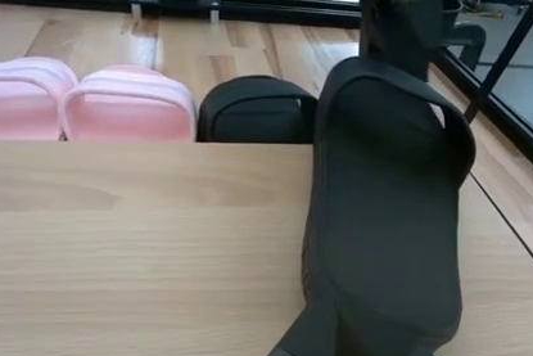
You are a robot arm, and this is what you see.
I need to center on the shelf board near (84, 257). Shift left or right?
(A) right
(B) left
(B)
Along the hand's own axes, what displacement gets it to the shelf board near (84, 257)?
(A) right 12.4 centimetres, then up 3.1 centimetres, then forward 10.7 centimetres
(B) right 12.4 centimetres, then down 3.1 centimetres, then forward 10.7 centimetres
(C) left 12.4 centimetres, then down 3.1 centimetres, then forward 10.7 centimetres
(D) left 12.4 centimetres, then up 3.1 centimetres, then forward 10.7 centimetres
(C)
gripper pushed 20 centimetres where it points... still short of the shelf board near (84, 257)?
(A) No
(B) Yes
(A)
